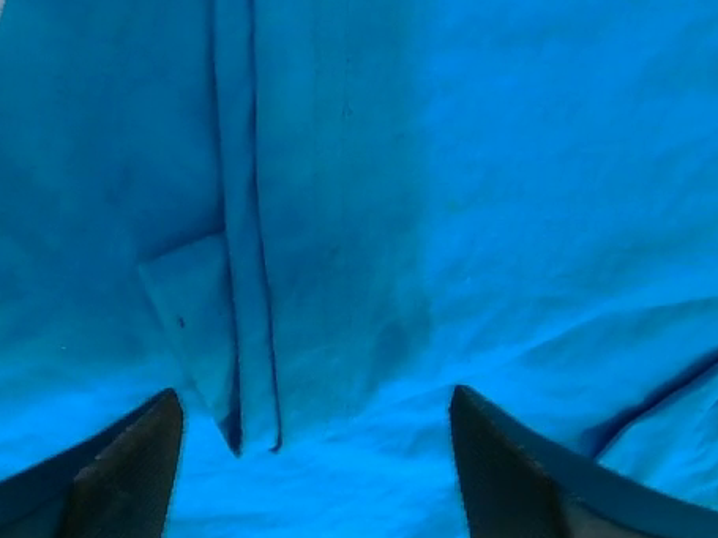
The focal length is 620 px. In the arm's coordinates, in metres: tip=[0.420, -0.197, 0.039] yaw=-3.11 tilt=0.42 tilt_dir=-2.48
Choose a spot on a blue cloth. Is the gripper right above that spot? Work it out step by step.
Blue cloth: at (442, 174)
Going straight down, the gripper lands at: (301, 370)
Gap right in the picture ≈ 0.042 m
Gap up in the picture ≈ 0.041 m
Picture right, in the arm's axes = (cos(yaw), sin(yaw)) = (cos(-3.11), sin(-3.11)) = (-1.000, -0.032)
Picture up, in the arm's axes = (-sin(yaw), cos(yaw)) = (0.032, -1.000)
Move = gap right * picture right + gap up * picture up = 0.042 * (-1.000, -0.032) + 0.041 * (0.032, -1.000) = (-0.041, -0.042) m
New position = tip + move = (0.420, -0.197) + (-0.041, -0.042) = (0.379, -0.239) m
Length of the move = sqrt((-0.041)^2 + (-0.042)^2) = 0.059 m
Lined up (within 0.02 m)? 0.059 >= 0.02, so no
